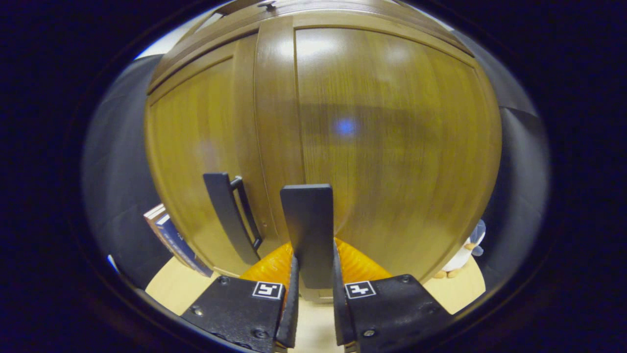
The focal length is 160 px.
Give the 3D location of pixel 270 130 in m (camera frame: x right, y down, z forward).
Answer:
(-0.036, -0.046, 0.118)

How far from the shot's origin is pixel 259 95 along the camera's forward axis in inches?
4.13

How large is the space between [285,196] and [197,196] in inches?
6.67

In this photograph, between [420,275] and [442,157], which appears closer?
[442,157]

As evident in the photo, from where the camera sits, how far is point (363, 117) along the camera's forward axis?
10.3 cm

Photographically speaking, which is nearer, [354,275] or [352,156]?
[354,275]

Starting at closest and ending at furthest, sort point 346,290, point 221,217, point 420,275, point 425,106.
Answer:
1. point 346,290
2. point 425,106
3. point 221,217
4. point 420,275

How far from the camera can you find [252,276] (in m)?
0.076

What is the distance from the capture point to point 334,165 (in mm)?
124

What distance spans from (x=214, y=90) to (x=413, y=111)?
180mm

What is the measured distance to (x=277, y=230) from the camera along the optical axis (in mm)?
170

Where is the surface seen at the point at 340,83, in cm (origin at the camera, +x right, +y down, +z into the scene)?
(1.9, -8.0, 9.3)

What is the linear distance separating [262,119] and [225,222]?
11.3 cm

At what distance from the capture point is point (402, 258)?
0.165m

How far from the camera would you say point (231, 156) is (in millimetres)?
137

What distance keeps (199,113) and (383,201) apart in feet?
0.714

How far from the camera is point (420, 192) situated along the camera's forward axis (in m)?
0.120
